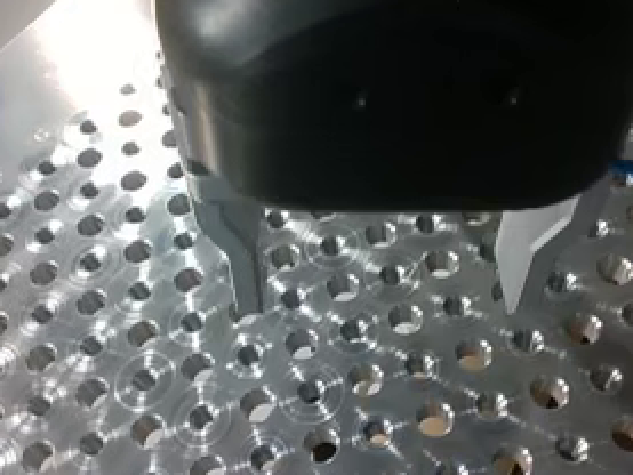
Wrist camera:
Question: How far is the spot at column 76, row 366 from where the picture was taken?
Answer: around 19.0 centimetres

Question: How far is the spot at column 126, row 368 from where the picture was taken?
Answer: around 18.8 centimetres

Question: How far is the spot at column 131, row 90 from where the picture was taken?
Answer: around 25.0 centimetres

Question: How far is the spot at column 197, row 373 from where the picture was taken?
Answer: around 18.4 centimetres

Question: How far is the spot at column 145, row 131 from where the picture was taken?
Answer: around 23.8 centimetres

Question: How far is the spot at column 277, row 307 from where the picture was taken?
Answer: around 19.2 centimetres

